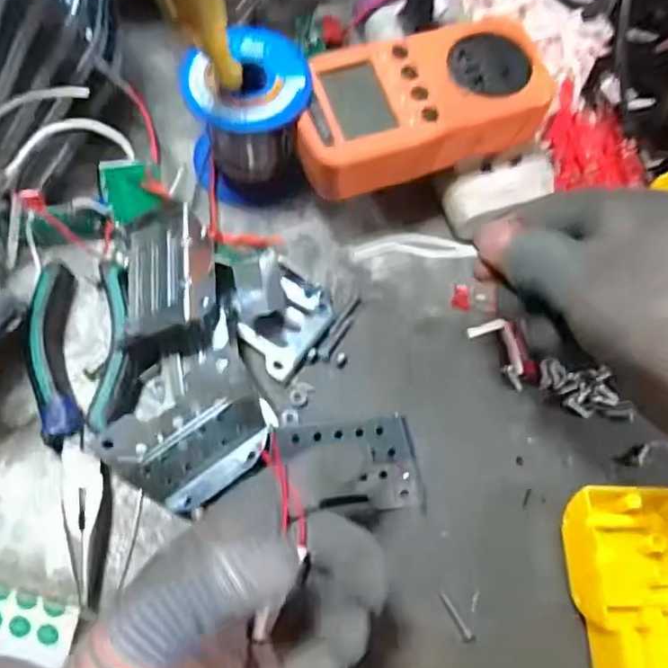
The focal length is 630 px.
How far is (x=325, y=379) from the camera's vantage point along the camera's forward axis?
1.034 ft

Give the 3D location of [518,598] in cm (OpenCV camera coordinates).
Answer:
(8.4, 12.1, 28.3)

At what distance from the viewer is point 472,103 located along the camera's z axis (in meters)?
0.318

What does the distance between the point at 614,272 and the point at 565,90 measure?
189 millimetres

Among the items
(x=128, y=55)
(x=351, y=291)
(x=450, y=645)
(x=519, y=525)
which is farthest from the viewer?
(x=128, y=55)

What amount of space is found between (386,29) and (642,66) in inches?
6.00

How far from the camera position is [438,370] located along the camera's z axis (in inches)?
12.85

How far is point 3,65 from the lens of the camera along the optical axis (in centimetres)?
28.1

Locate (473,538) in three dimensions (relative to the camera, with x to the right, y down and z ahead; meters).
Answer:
(0.065, 0.096, 0.293)

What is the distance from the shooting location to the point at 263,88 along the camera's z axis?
31.4cm

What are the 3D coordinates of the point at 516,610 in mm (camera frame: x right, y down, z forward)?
(83, 125, 280)

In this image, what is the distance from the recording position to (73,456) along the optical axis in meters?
0.277

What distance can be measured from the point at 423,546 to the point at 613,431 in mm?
114

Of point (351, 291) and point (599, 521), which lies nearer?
point (599, 521)

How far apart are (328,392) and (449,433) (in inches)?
2.51

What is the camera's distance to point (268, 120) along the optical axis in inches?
12.14

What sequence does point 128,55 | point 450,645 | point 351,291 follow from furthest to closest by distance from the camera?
point 128,55
point 351,291
point 450,645

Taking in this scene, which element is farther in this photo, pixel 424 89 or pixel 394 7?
pixel 394 7

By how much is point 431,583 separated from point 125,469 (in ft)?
0.485

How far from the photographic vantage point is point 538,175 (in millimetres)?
343

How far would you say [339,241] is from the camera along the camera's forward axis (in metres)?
0.352

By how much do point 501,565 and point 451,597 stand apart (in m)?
0.029

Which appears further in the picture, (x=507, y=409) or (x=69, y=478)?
(x=507, y=409)
